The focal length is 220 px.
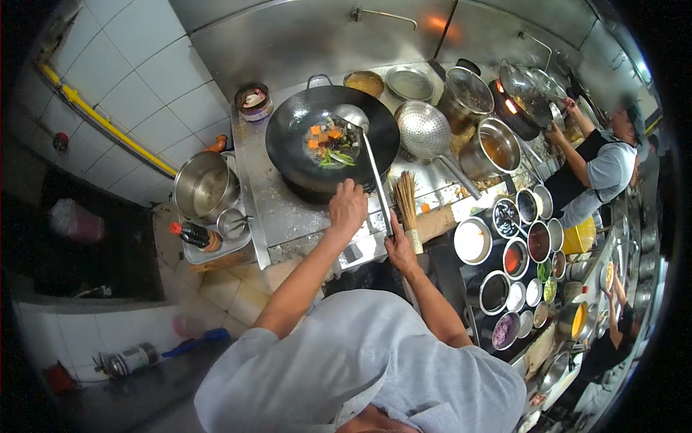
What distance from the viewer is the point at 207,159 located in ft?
2.759

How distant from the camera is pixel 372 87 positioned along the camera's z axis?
34.09 inches

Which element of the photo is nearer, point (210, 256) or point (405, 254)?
point (405, 254)

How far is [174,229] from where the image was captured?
552 millimetres

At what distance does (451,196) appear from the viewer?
81.7 centimetres

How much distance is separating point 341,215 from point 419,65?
3.405 ft

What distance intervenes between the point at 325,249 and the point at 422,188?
0.520m

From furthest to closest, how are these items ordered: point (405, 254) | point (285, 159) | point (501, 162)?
point (501, 162)
point (285, 159)
point (405, 254)

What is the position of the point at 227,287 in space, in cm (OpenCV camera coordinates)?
(-74.0, 55.7, 129.9)

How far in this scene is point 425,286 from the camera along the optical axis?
483 millimetres

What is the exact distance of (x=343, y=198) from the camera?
0.510 meters

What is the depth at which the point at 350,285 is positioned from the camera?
128.1cm

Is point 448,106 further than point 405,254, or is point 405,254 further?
point 448,106

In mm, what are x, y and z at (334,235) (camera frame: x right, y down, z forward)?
(-4, 66, 488)

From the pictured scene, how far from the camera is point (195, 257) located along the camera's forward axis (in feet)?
2.490

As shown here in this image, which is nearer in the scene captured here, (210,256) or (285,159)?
(285,159)

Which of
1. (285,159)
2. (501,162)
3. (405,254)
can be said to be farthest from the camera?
(501,162)

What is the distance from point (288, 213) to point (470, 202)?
0.710 m

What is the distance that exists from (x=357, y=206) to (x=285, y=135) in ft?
1.141

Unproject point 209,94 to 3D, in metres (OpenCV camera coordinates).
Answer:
(-0.670, -0.587, 0.923)

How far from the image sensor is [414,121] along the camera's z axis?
2.687 ft

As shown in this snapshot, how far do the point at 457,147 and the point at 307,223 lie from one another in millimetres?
712

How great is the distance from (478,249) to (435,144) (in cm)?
44.4
